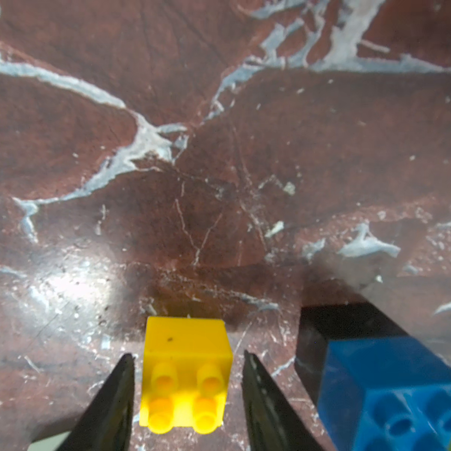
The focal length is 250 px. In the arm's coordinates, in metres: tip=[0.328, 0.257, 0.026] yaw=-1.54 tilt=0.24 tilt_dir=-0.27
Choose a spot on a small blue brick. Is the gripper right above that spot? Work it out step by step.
Small blue brick: at (393, 397)
Going straight down, the gripper lands at: (189, 365)
Error right in the image ≈ 0.058 m
Error up in the image ≈ 0.008 m (measured in the arm's xy plane; from this camera angle, the point appears below the landing spot)
Image right, in the arm's axes = (cos(yaw), sin(yaw)) = (cos(-1.54), sin(-1.54)) = (0.031, -1.000)
Image up, in the arm's axes = (-sin(yaw), cos(yaw)) = (1.000, 0.031)
Move = error right * image right + error up * image up = 0.058 * (0.031, -1.000) + 0.008 * (1.000, 0.031) = (0.010, -0.058) m
Target = tip + move = (0.328, 0.257) + (0.010, -0.058) = (0.338, 0.199) m
Distance to move = sqrt(0.010^2 + (-0.058)^2) = 0.059 m
Lined up (within 0.02 m)? 0.059 >= 0.02, so no
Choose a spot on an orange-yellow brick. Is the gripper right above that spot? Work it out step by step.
Orange-yellow brick: at (187, 350)
Going straight down, the gripper lands at: (189, 365)
Error right in the image ≈ -0.002 m
Error up in the image ≈ 0.012 m
Image right, in the arm's axes = (cos(yaw), sin(yaw)) = (cos(-1.54), sin(-1.54)) = (0.031, -1.000)
Image up, in the arm's axes = (-sin(yaw), cos(yaw)) = (1.000, 0.031)
Move = error right * image right + error up * image up = -0.002 * (0.031, -1.000) + 0.012 * (1.000, 0.031) = (0.012, 0.002) m
Target = tip + move = (0.328, 0.257) + (0.012, 0.002) = (0.340, 0.259) m
Distance to move = sqrt(0.012^2 + 0.002^2) = 0.012 m
Lined up (within 0.02 m)? 0.012 < 0.02, so yes
